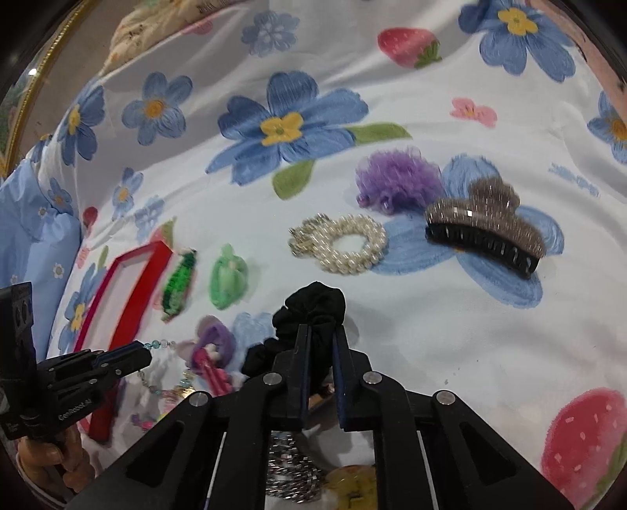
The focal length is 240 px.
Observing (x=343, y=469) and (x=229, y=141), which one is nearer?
(x=343, y=469)

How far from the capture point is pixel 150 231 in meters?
0.375

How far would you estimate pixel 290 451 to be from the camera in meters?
0.114

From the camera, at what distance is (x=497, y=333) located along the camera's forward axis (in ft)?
0.372

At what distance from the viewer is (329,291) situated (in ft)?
0.435

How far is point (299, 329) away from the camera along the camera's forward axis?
111 millimetres

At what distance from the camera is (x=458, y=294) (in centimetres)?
13.4

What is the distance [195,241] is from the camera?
277 mm

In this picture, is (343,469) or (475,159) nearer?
(343,469)

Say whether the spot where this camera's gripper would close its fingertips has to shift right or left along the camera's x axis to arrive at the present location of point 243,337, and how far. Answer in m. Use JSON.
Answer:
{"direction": "left", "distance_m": 0.059}

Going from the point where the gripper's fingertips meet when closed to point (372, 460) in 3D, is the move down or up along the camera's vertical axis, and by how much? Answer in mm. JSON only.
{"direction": "down", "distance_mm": 69}

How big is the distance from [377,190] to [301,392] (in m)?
0.173

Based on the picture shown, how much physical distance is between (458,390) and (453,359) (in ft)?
0.062

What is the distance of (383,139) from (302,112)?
168 mm

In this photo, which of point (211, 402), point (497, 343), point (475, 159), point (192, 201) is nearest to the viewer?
point (211, 402)

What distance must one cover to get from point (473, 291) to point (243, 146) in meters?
0.398

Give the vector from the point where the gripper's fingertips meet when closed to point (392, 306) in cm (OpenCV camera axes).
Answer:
(4.6, -1.3, 1.9)

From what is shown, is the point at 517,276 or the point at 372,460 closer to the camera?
the point at 372,460

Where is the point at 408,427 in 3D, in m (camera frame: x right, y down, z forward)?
(0.025, 0.044, 0.053)

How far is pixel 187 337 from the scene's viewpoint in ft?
0.643

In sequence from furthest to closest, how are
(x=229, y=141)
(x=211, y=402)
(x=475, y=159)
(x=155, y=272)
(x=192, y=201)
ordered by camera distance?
(x=229, y=141)
(x=192, y=201)
(x=155, y=272)
(x=475, y=159)
(x=211, y=402)

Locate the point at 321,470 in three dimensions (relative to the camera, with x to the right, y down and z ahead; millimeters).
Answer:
(2, 113, 101)

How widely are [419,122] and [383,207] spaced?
7.09 inches

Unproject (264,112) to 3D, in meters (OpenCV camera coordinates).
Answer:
(-0.101, -0.290, 0.371)

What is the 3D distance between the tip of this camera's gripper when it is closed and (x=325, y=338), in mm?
19

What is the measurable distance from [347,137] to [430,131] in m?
0.114

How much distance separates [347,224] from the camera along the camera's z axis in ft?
0.663
